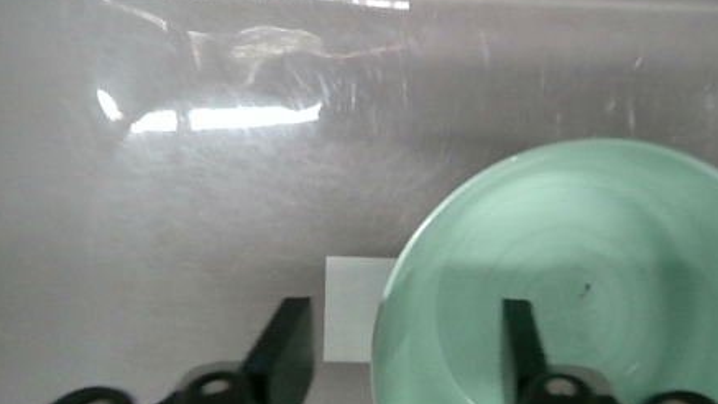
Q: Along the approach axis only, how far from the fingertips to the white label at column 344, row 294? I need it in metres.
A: Approximately 0.046 m.
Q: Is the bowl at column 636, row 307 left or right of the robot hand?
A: Right.
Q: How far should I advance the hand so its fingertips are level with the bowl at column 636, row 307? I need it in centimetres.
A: Approximately 4.7 cm.
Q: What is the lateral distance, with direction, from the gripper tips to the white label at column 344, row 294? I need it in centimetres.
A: 2.3 cm left.
